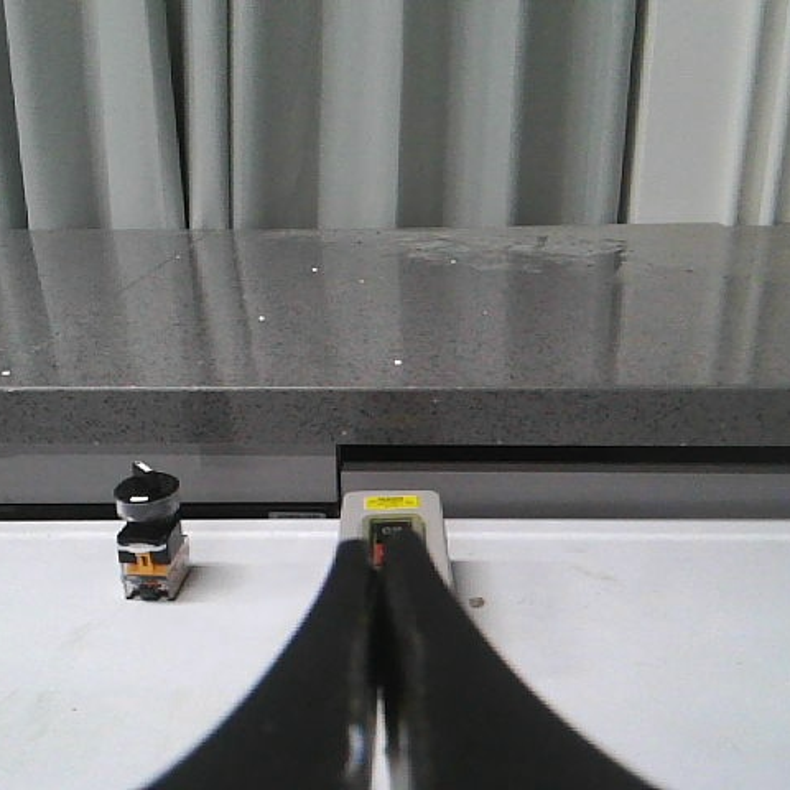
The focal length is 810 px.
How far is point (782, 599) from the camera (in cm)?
45.3
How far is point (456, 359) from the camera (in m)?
0.559
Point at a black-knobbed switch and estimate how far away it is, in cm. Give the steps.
Pixel: (150, 530)
Edges: (149, 465), (156, 600)
Size in the image = sqrt((156 - 149)^2 + (600 - 465)^2) = 135 px
True size: about 7.6 cm
Depth = focal length * true size / size in the image = 810 * 7.6 / 135 = 45.6 cm
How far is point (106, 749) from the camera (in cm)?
35.7
